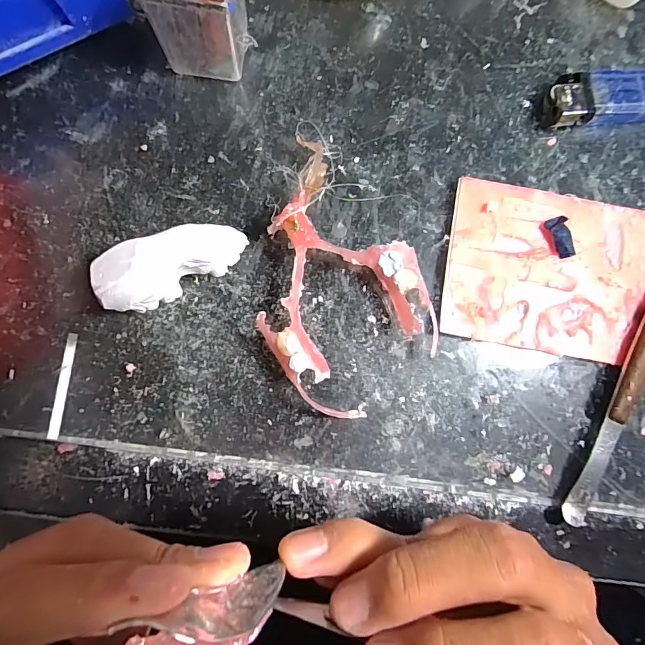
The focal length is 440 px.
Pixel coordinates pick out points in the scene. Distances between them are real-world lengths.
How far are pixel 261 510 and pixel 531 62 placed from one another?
0.824 feet

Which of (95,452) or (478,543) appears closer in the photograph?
(478,543)

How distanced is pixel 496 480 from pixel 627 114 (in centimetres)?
18.6

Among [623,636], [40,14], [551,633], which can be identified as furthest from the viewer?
[623,636]

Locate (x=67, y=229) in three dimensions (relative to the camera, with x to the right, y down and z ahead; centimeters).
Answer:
(-11.4, -4.2, 19.8)

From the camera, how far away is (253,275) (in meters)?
0.202

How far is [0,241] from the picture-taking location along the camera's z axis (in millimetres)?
197

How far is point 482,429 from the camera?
199 mm

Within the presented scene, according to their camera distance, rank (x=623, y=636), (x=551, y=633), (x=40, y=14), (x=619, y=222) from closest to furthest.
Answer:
(x=551, y=633)
(x=40, y=14)
(x=619, y=222)
(x=623, y=636)

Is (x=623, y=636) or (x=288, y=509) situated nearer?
(x=288, y=509)

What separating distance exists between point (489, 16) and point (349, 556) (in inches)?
9.78

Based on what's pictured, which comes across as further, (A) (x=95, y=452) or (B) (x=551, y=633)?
(A) (x=95, y=452)

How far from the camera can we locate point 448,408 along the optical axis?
203mm

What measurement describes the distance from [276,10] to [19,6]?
0.353 feet

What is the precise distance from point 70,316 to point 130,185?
6.5 cm

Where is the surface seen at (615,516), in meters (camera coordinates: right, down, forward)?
(0.136, 0.090, 0.203)

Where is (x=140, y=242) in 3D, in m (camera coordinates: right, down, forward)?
(-0.074, -0.033, 0.178)

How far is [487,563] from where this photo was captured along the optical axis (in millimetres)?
109

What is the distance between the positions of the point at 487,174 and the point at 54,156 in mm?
203

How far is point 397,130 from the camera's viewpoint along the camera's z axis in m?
0.204

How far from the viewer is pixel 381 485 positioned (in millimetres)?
201

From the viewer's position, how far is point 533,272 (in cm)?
20.1

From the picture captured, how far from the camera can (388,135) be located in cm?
20.4
